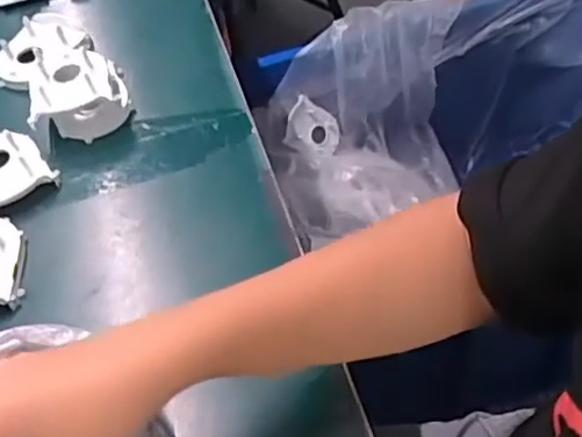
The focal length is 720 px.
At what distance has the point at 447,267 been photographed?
1.298 ft

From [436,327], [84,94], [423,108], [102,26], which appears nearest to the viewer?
[436,327]

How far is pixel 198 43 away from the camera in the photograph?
0.64 m

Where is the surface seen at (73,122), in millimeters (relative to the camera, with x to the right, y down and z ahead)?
(-175, -77, 585)

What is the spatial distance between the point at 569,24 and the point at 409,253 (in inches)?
22.77

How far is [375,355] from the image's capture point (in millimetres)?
406

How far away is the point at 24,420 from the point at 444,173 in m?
0.71

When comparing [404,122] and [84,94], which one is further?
[404,122]

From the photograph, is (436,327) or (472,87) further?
(472,87)

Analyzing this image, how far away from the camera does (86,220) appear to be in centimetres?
54.0

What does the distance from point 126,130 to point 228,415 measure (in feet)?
0.81

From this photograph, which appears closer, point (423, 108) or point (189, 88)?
point (189, 88)

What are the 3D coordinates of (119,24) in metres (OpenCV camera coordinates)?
(-0.155, -0.174, 0.658)

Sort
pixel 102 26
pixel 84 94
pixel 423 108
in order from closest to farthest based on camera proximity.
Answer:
pixel 84 94 < pixel 102 26 < pixel 423 108

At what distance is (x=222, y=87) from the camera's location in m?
0.60

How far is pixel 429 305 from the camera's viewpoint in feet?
1.32

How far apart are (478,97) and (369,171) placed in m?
0.22

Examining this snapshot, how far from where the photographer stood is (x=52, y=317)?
1.641 ft

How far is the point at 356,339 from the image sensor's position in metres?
0.40

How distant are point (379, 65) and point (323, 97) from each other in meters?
0.08

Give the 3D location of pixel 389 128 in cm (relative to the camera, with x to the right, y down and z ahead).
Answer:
(13.3, -12.1, 97.1)

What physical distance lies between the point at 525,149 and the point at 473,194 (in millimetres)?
719

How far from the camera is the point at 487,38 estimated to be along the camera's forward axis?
2.890 ft
